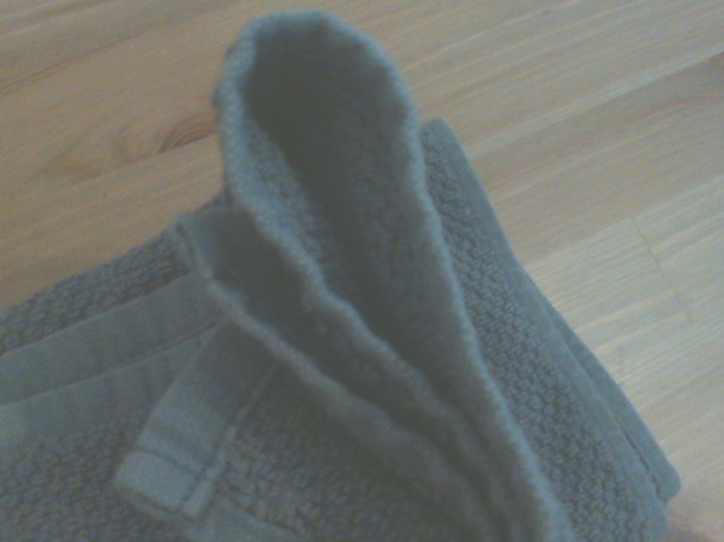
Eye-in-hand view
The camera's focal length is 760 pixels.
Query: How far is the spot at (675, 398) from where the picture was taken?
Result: 11.4 inches.
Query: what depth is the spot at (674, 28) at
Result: 13.1 inches.
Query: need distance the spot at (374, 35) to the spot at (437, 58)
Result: 1.1 inches.
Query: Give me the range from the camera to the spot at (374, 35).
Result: 12.0 inches.
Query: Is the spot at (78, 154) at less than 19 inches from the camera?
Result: Yes.
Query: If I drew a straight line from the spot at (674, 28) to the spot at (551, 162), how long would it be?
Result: 3.5 inches.
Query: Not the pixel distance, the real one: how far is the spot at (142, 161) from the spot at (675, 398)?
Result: 8.5 inches.
